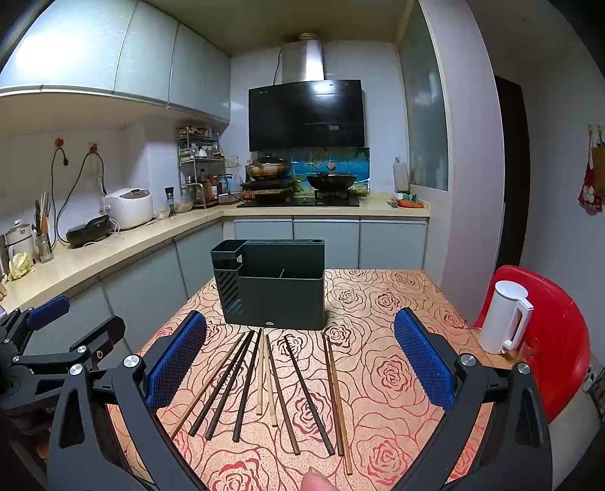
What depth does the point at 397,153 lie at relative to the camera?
1.526 meters

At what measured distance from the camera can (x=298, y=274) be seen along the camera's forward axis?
1.467 ft

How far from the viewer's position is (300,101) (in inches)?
56.38

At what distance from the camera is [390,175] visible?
5.228 feet

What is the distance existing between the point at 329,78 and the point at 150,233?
63.96 inches

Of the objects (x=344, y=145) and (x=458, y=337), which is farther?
(x=344, y=145)

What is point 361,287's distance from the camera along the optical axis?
1.940 ft

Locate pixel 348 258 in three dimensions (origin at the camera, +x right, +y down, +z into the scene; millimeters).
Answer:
(264, 59, 1279)

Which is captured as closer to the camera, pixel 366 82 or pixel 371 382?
pixel 371 382

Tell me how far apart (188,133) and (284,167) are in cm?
71.8

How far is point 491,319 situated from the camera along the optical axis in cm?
54.9

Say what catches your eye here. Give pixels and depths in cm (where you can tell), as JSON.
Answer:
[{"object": "rose-patterned tablecloth", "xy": [386, 340], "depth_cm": 38.6}, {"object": "red chair", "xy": [560, 340]}, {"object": "dark utensil holder", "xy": [274, 287], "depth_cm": 41.4}]

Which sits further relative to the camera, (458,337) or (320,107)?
(320,107)

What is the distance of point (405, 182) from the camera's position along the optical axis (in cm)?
149.1

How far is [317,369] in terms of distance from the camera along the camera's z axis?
33.6 cm

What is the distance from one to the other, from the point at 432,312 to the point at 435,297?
0.069 metres

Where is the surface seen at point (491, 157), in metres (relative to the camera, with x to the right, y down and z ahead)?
(0.844, -0.399, 0.708)

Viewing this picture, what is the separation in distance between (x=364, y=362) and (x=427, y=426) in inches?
6.27
